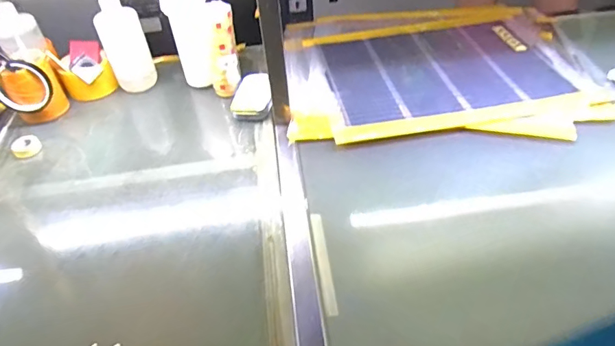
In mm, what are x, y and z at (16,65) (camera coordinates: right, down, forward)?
(-447, -165, 697)

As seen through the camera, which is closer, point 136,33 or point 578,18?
point 136,33

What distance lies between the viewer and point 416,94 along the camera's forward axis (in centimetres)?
76.8

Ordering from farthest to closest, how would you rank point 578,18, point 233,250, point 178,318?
point 578,18
point 233,250
point 178,318

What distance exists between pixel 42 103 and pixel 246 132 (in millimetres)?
340

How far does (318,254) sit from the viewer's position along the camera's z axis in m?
0.555

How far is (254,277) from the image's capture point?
537mm

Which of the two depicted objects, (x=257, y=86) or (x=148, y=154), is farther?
(x=148, y=154)

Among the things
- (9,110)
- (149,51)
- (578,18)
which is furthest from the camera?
(578,18)

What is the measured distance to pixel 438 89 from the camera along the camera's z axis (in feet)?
2.550

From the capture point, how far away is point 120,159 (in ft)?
2.843

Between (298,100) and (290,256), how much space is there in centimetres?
31.4

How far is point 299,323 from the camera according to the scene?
487 mm

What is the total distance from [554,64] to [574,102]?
0.146 meters

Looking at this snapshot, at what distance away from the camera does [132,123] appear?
34.13 inches

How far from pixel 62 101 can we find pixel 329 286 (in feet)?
1.901

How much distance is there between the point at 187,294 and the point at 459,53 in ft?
2.149

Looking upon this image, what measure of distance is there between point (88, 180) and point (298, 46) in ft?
1.642

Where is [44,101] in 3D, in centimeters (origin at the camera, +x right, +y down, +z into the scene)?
(-43.6, -11.8, 75.2)

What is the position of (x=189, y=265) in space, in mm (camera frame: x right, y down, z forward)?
(-142, 111, 546)

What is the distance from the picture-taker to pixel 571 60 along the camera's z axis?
32.50 inches

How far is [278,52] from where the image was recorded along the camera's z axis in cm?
67.4

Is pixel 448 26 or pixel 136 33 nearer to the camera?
pixel 136 33
